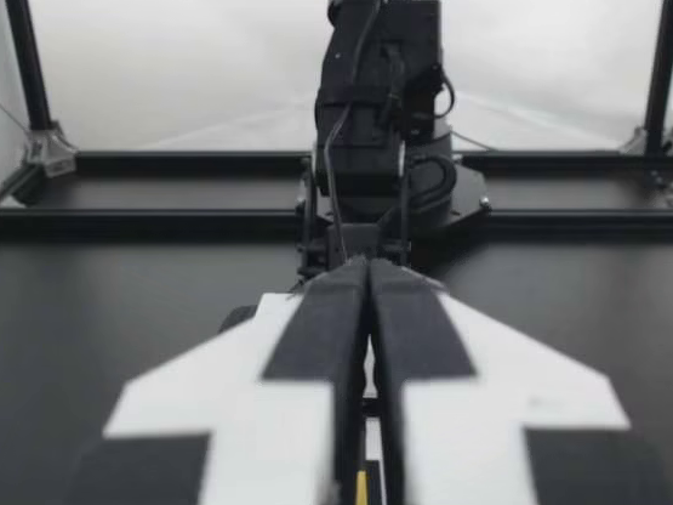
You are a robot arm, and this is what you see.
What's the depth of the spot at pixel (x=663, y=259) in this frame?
69.9 cm
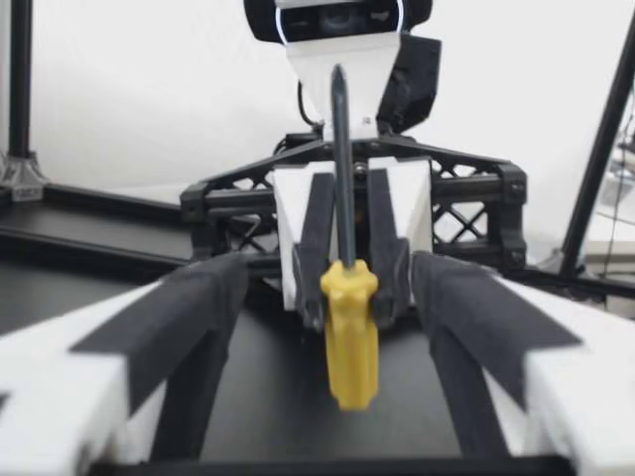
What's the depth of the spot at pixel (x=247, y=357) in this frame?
55.3 cm
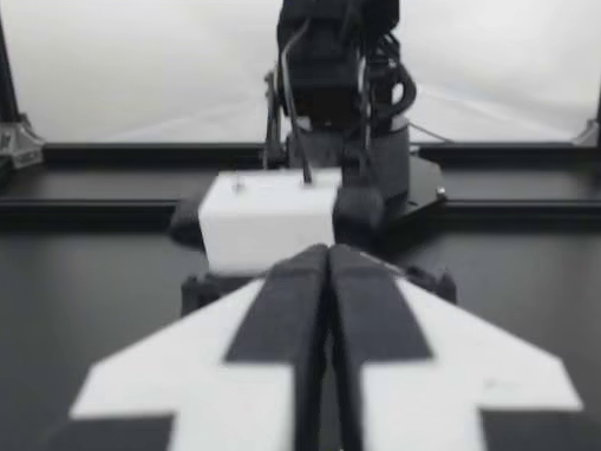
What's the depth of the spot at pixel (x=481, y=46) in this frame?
92.4 cm
